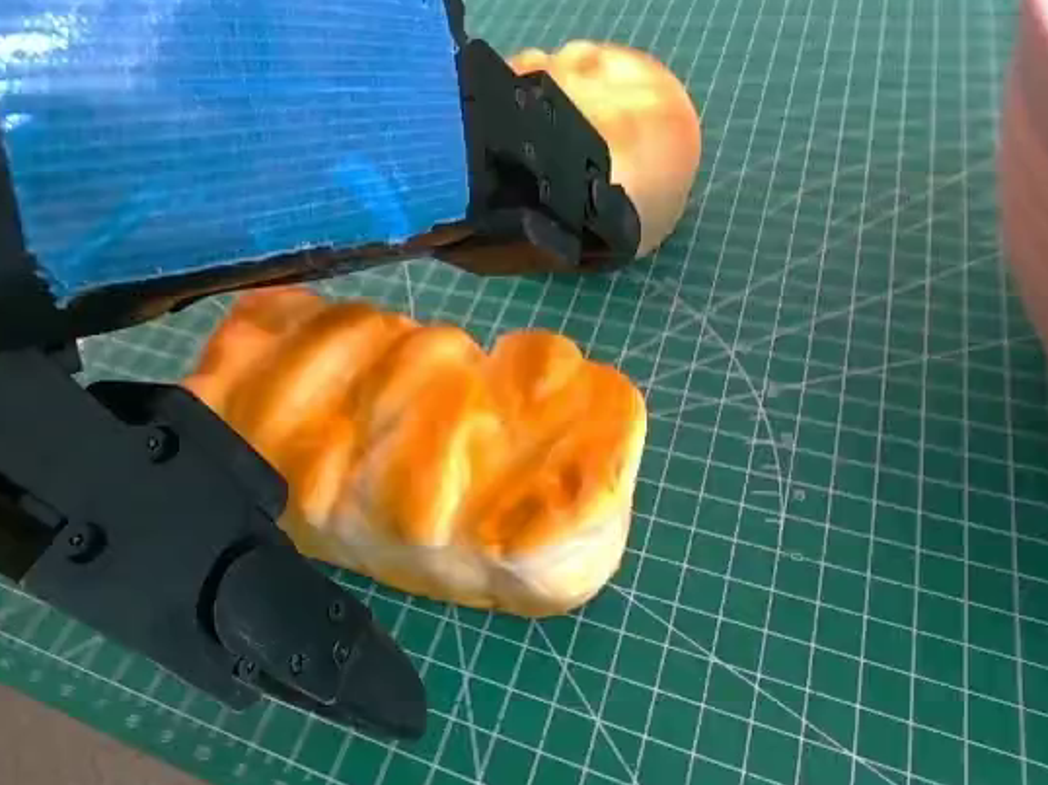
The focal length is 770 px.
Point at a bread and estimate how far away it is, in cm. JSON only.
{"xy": [632, 96], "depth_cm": 21.8}
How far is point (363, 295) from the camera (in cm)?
24.6
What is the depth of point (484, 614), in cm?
17.4
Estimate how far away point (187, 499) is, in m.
0.08
